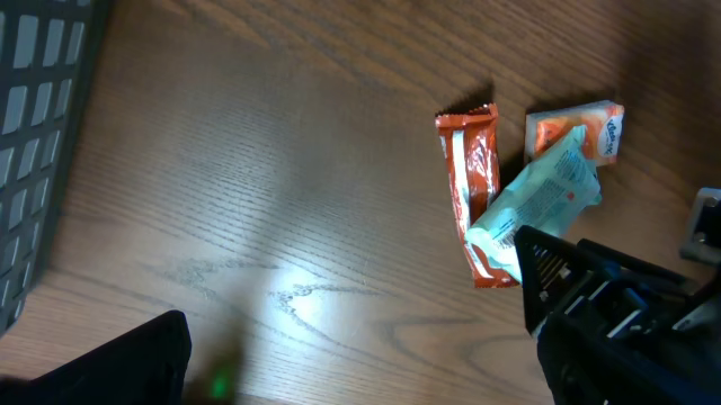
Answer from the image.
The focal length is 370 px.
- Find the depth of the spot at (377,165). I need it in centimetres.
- 32 centimetres
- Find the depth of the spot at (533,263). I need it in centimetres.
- 25 centimetres
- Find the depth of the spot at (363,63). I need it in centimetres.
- 29 centimetres
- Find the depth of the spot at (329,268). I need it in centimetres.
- 35 centimetres
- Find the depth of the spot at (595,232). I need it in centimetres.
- 37 centimetres
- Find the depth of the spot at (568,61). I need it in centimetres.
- 31 centimetres
